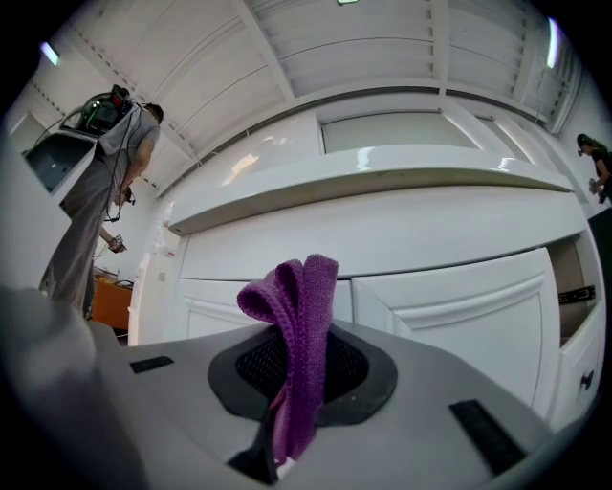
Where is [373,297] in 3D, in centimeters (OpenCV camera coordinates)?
(5.8, 4.4, 11.5)

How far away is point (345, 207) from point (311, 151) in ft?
3.577

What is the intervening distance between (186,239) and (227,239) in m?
0.129

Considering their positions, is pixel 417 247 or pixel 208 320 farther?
pixel 208 320

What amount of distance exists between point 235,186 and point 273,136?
1.640 meters

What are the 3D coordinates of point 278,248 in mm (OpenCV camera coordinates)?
(-32, 2, 164)

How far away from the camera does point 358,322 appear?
0.367ft

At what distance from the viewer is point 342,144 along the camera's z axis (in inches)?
45.93

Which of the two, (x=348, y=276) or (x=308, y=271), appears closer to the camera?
(x=308, y=271)

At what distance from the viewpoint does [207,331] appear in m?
0.158

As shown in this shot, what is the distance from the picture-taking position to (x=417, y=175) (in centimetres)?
12.3

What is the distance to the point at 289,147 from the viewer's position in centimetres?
112.9

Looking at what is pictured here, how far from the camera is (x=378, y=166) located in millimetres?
129

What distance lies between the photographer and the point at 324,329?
7.8 centimetres

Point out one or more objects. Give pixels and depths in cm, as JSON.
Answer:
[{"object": "cloth", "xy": [303, 325], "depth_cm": 7.5}]

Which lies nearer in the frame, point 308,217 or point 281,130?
point 308,217

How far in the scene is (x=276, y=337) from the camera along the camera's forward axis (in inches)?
2.90

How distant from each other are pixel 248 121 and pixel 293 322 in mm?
2336
